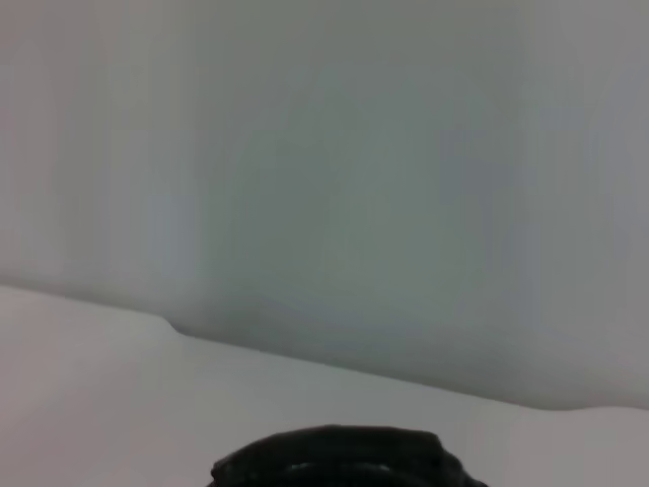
Question: So how far away from us is point (76, 64) in this picture? Measure in meters. Reply in plain English.
Answer: The camera sees point (76, 64) at a depth of 0.534 metres.

Question: Find the distance between point (510, 32) and the camera. Measure in meters. Reply in plain English.
Answer: The depth of point (510, 32) is 0.389 metres.

Question: How far do you reckon point (442, 76) is from point (510, 32)? Measure in meters. Reply in plain English.
Answer: Measured point to point, point (442, 76) and point (510, 32) are 0.050 metres apart.

Question: i need the depth for point (128, 190)
Measure in meters. Reply in plain English.
Answer: Point (128, 190) sits 0.566 metres from the camera.

